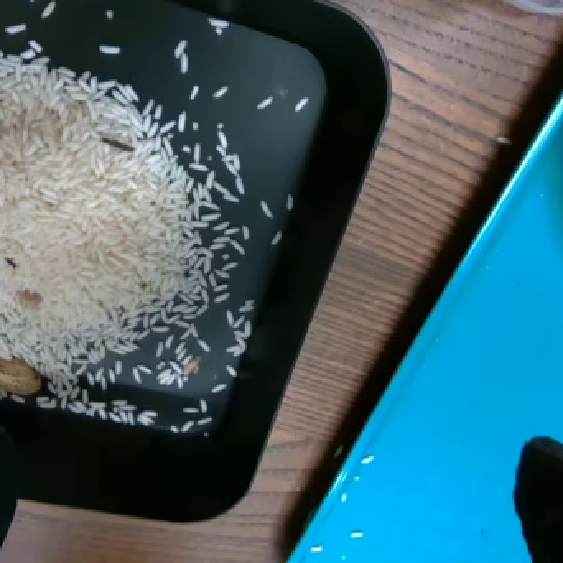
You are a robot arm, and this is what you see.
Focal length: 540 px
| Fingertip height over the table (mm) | 119 |
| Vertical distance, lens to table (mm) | 194 |
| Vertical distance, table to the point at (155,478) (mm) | 21 |
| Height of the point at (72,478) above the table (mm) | 25 |
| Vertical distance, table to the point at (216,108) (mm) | 0 |
